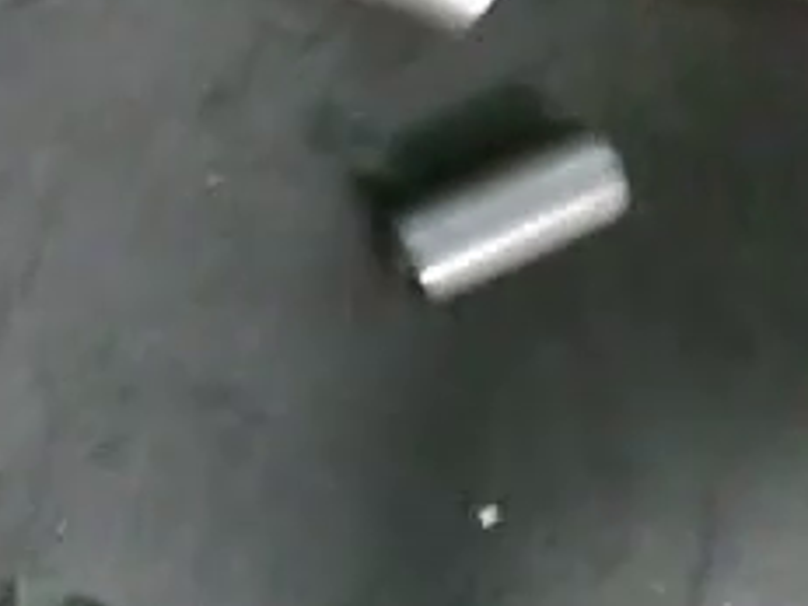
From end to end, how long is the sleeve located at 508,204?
0.039 m

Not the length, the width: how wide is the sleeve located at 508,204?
0.016 m

